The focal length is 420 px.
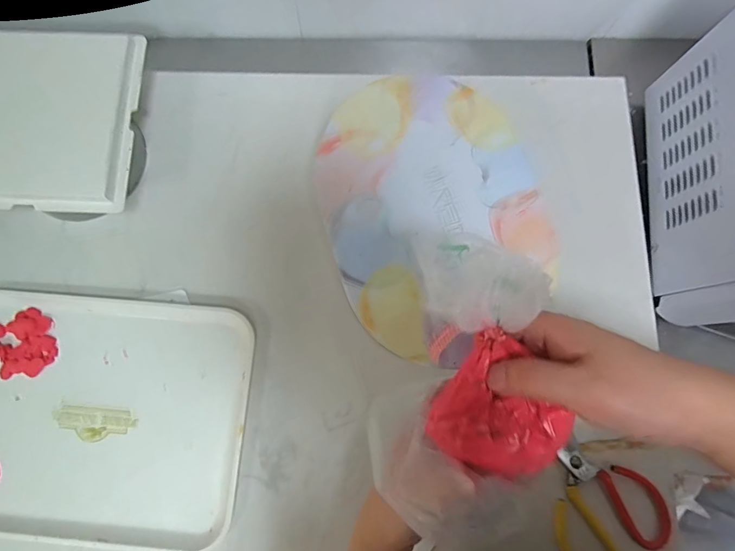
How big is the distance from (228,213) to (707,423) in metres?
0.508

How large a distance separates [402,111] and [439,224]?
143 millimetres

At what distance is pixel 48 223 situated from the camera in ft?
1.755

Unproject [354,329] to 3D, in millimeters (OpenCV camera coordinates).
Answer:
(-18, 70, 539)

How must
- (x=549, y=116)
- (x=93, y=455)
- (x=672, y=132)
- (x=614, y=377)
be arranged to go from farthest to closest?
(x=549, y=116), (x=672, y=132), (x=93, y=455), (x=614, y=377)

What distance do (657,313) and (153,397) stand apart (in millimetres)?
635

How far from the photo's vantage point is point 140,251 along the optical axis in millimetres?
540

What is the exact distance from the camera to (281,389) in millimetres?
505

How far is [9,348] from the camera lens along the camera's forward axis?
1.665ft

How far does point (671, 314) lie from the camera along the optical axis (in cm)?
52.8

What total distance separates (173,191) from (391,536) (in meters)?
0.470

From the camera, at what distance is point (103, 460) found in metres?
0.481

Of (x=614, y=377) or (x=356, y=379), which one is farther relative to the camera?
(x=356, y=379)

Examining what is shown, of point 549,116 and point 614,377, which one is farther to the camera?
point 549,116

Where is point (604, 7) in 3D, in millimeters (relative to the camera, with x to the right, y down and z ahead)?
(329, -375, 597)

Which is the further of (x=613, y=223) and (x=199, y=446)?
(x=613, y=223)

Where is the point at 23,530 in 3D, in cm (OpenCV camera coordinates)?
(-40.3, 29.8, 47.2)

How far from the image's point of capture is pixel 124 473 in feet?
1.566

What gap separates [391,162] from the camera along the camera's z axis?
0.489 m

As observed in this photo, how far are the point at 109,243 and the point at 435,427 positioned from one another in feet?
1.593

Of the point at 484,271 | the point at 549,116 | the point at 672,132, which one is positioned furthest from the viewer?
the point at 549,116

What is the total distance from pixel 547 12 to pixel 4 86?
747 millimetres

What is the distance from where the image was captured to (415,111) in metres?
0.498
